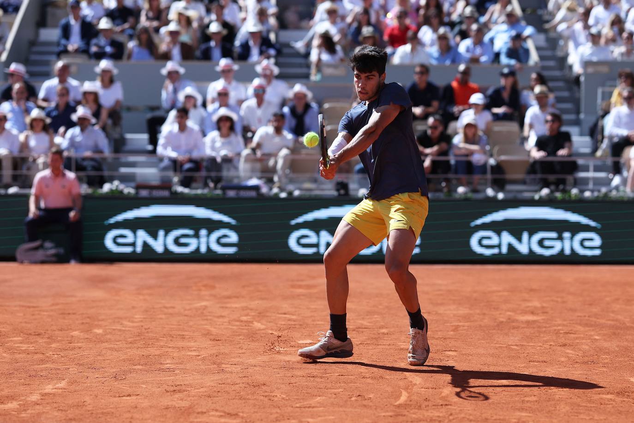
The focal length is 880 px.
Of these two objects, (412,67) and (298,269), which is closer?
(298,269)

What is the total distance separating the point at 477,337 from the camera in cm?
744

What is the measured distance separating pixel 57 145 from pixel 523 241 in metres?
7.76

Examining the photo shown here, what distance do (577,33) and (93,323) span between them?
1380 centimetres

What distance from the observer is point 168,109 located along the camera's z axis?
16.0 m

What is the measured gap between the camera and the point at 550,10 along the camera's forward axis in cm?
2098

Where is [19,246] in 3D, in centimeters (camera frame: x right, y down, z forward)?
(-463, 55, 1363)

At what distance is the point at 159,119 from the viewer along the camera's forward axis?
15883 millimetres

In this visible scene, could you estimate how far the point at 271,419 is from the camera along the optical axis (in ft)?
15.3

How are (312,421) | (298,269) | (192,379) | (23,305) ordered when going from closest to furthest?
(312,421) < (192,379) < (23,305) < (298,269)

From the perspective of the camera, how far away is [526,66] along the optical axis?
17.6 m

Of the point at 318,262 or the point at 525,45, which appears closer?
the point at 318,262

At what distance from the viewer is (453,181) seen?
44.5 ft

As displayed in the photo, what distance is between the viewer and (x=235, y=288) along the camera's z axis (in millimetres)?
10805

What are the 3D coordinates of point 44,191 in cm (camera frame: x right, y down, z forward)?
(-412, -30, 1327)

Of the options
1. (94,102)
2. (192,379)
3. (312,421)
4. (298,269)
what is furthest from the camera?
(94,102)

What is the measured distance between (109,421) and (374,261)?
9378 millimetres

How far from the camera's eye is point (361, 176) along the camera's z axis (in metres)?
13.7

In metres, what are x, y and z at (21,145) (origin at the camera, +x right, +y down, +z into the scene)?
(-4.88, -1.09, 14.50)

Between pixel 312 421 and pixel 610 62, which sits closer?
pixel 312 421

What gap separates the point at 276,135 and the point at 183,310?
5978 mm

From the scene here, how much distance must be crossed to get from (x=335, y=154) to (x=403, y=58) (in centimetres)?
1194

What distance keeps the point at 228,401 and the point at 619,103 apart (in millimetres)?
12479
